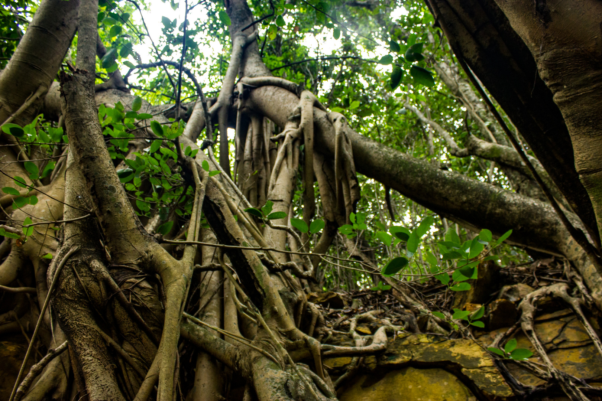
The photo places the hanging root at pixel (308, 157) at a depth of 223 cm.
Seen from the camera, the rock at pixel (514, 292) lies at a depth of 179 cm.
Measured point to point, the rock at pixel (514, 292) and the hanging root at pixel (308, 157) are 130 cm apart.
By my estimate, pixel (595, 182) is 84 cm from the camera.
The z-distance from the camera to pixel (554, 342) is 145 cm.
Looking at pixel (601, 161) and pixel (88, 339), the one further back is pixel (88, 339).
The estimated distance from pixel (88, 339) to pixel (601, 161) is 141 cm.
